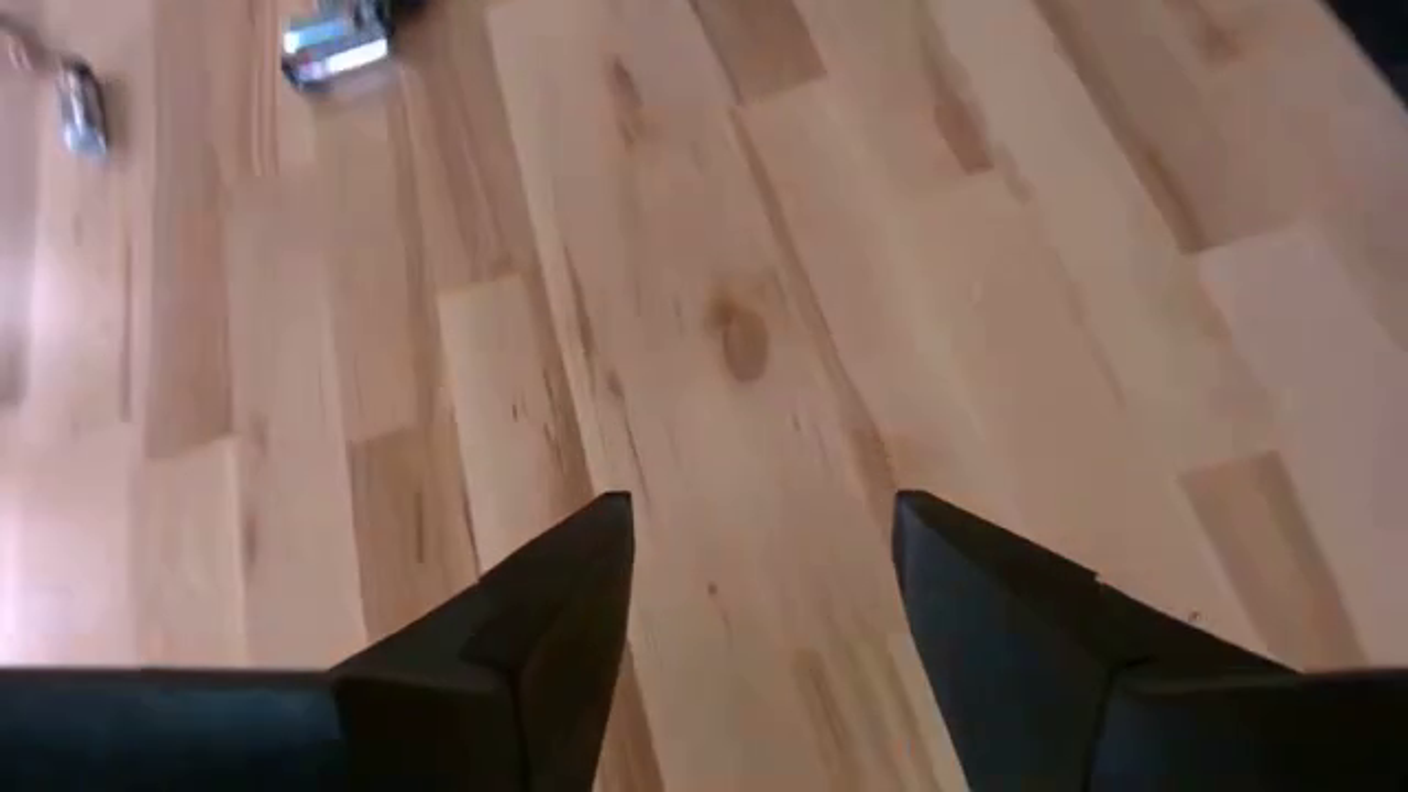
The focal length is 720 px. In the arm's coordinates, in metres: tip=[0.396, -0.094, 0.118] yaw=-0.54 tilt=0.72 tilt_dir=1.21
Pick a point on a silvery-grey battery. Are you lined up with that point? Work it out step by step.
Silvery-grey battery: at (80, 91)
Going straight down, the gripper lands at: (803, 601)
Gap right in the image ~ -0.325 m
Gap up in the image ~ 0.232 m
Image right, in the arm's axes = (cos(yaw), sin(yaw)) = (cos(-0.54), sin(-0.54)) = (0.858, -0.514)
Image up, in the arm's axes = (-sin(yaw), cos(yaw)) = (0.514, 0.858)
Move = gap right * image right + gap up * image up = -0.325 * (0.858, -0.514) + 0.232 * (0.514, 0.858) = (-0.160, 0.366) m
New position = tip + move = (0.396, -0.094) + (-0.160, 0.366) = (0.236, 0.272) m
Distance to move = sqrt((-0.160)**2 + 0.366**2) = 0.399 m
Lined up (within 0.02 m)? 0.399 >= 0.02, so no
